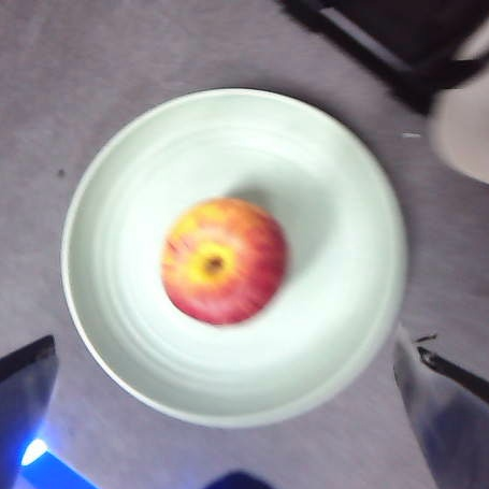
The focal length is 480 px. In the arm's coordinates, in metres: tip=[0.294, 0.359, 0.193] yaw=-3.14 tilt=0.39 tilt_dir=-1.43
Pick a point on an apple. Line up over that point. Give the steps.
Apple: at (224, 261)
Going straight down, the gripper lands at: (242, 310)
Error right in the image ~ -0.009 m
Error up in the image ~ 0.025 m
Image right, in the arm's axes = (cos(yaw), sin(yaw)) = (cos(-3.14), sin(-3.14)) = (-1.000, -0.002)
Image up, in the arm's axes = (-sin(yaw), cos(yaw)) = (0.002, -1.000)
Move = error right * image right + error up * image up = -0.009 * (-1.000, -0.002) + 0.025 * (0.002, -1.000) = (0.009, -0.025) m
New position = tip + move = (0.294, 0.359) + (0.009, -0.025) = (0.303, 0.334) m
Length of the move = sqrt(0.009**2 + (-0.025)**2) = 0.027 m
Lined up already (within 0.02 m)? 0.027 >= 0.02, so no
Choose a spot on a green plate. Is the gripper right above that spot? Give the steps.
Green plate: at (126, 183)
Going straight down, the gripper lands at: (242, 310)
Error right in the image ~ -0.074 m
Error up in the image ~ 0.073 m
Image right, in the arm's axes = (cos(yaw), sin(yaw)) = (cos(-3.14), sin(-3.14)) = (-1.000, -0.002)
Image up, in the arm's axes = (-sin(yaw), cos(yaw)) = (0.002, -1.000)
Move = error right * image right + error up * image up = -0.074 * (-1.000, -0.002) + 0.073 * (0.002, -1.000) = (0.074, -0.073) m
New position = tip + move = (0.294, 0.359) + (0.074, -0.073) = (0.368, 0.286) m
Length of the move = sqrt(0.074**2 + (-0.073)**2) = 0.104 m
Lined up (within 0.02 m)? 0.104 >= 0.02, so no
